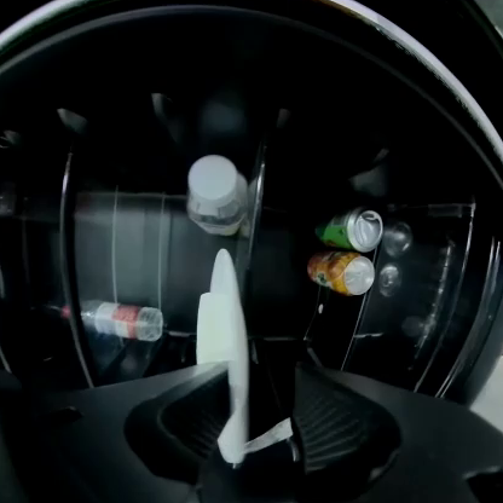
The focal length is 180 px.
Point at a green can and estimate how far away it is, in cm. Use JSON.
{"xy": [350, 230], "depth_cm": 21.9}
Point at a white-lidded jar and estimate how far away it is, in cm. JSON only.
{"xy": [215, 192], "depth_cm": 13.3}
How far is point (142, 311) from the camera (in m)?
0.305
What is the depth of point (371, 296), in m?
0.250
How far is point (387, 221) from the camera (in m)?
0.226
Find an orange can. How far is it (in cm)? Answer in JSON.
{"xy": [340, 271], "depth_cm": 23.4}
